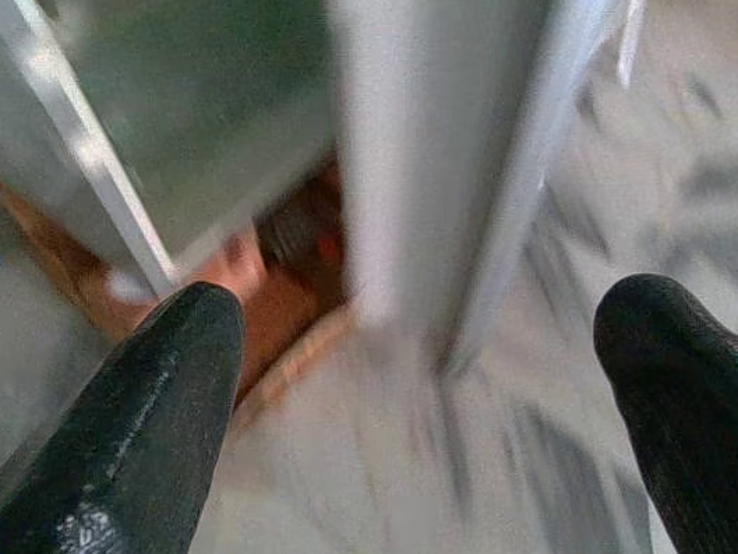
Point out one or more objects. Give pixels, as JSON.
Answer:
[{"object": "door", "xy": [433, 140]}]

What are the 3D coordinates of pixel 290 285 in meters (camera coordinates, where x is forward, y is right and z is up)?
(0.832, -0.114, -0.013)

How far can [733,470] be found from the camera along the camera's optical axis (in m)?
0.065

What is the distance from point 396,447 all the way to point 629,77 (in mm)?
925

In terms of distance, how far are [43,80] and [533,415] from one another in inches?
27.72

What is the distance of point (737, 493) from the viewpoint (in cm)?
6.5

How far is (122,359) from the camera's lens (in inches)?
2.91

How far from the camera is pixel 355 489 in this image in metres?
0.757

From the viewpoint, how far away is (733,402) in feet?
0.215

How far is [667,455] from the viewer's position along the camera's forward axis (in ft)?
0.256

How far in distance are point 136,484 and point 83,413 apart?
0.035 ft

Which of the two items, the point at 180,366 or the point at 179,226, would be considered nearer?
the point at 180,366

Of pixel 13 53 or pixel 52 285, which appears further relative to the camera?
pixel 52 285

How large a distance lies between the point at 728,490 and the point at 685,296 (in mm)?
31

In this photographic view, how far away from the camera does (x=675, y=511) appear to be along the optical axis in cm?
7.6

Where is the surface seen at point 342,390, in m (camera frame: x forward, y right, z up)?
(0.824, -0.038, -0.166)

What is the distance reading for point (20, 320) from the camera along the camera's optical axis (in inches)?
36.16

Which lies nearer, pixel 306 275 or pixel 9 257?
pixel 306 275
